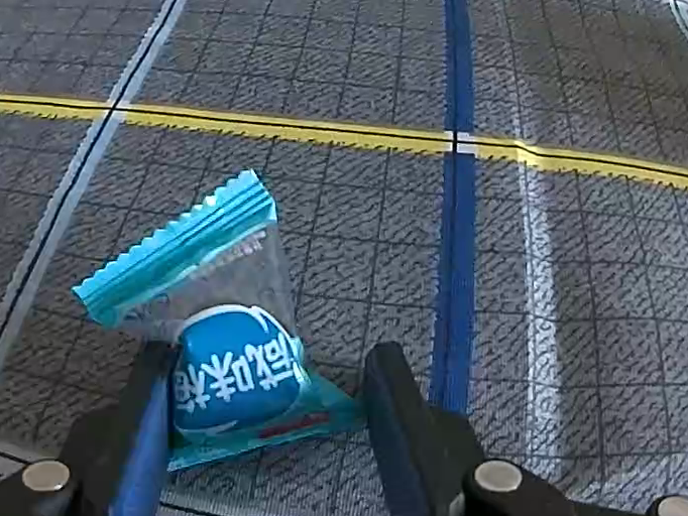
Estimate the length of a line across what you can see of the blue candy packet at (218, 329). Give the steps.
Actual span ≈ 4.6 cm
Opposite edges: (163, 227), (280, 442)
Span in the image = √((280 − 163)² + (442 − 227)²) = 245 px
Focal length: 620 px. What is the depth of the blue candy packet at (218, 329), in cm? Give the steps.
Distance from the camera = focal length × actual span ÷ span in the image = 620 × 4.6 ÷ 245 = 11.6 cm
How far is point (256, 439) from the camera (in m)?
0.109
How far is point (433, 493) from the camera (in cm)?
7.4
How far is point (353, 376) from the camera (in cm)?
12.7
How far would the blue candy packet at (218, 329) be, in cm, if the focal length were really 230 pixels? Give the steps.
Distance from the camera = focal length × actual span ÷ span in the image = 230 × 4.6 ÷ 245 = 4.3 cm
